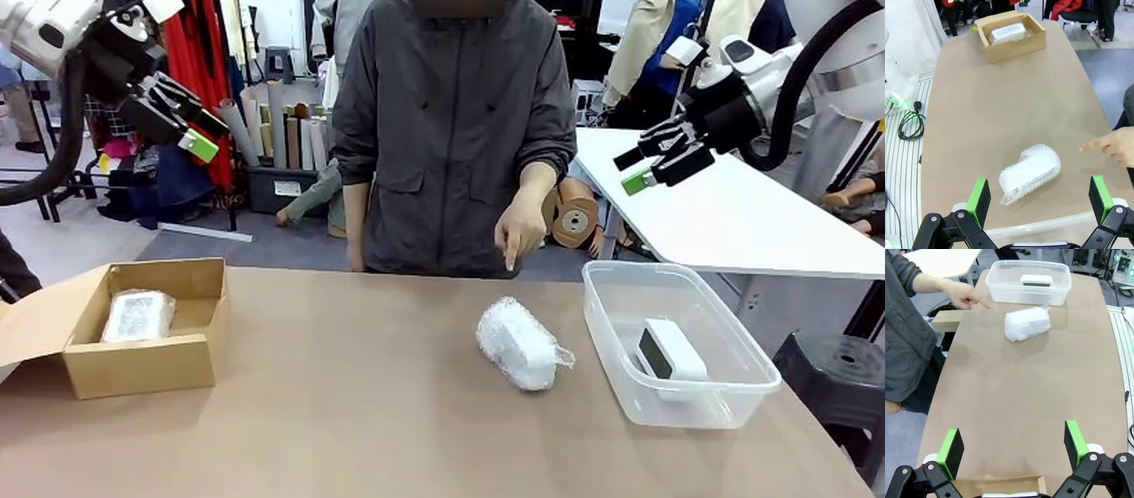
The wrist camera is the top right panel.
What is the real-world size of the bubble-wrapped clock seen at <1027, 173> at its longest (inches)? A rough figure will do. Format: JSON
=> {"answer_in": 6}
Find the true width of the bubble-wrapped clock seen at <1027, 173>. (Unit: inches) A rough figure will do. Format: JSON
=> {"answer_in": 3}
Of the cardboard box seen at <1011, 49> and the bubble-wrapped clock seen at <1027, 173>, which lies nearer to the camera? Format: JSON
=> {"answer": "bubble-wrapped clock"}
